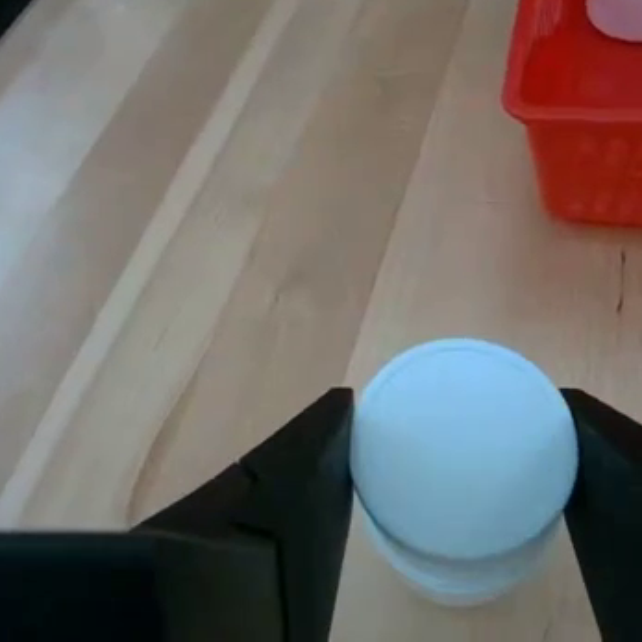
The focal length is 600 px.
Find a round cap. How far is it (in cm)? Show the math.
Position in the image: (465, 450)
Edge pixels: (464, 339), (464, 557)
Span in pixels = 557 − 339 = 218 px
Real span ≈ 3.6 cm
Depth = focal length × real span / span in pixels = 600 × 3.6 / 218 = 9.9 cm
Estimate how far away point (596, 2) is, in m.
0.219
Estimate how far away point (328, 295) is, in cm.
20.1
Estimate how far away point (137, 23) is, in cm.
29.8
